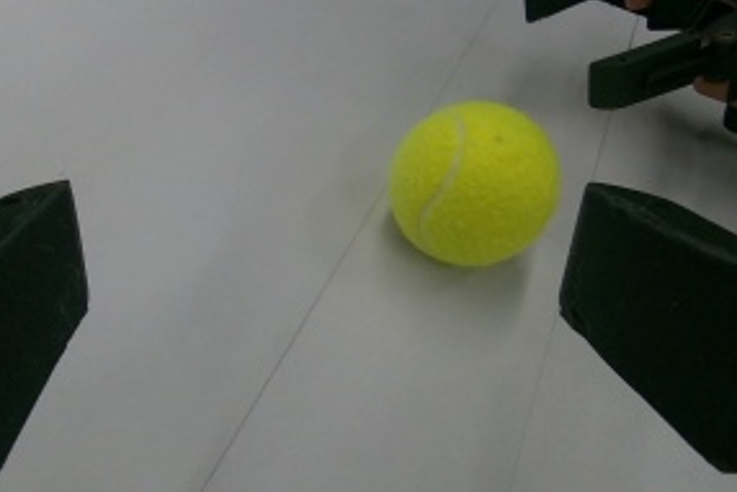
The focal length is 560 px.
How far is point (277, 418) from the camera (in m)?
0.195
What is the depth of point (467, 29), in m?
0.362
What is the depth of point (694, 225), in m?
0.077
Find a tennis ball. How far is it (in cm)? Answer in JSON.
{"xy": [475, 176], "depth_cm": 19.9}
